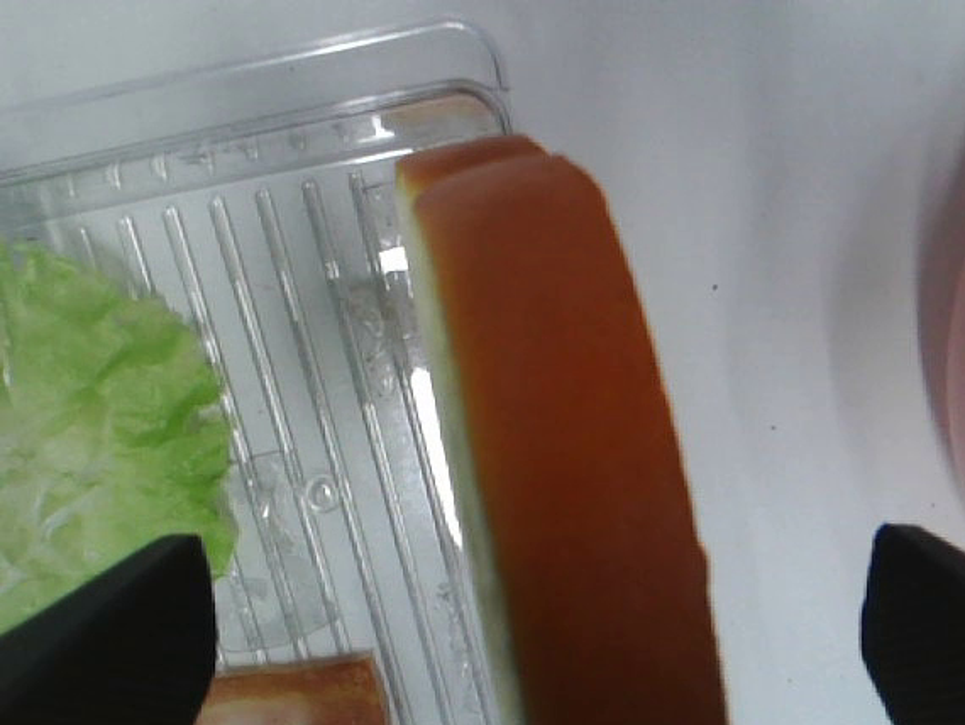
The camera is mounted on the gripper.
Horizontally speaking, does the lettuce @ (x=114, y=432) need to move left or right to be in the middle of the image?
Right.

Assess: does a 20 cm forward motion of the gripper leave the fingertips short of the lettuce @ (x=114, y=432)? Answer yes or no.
No.

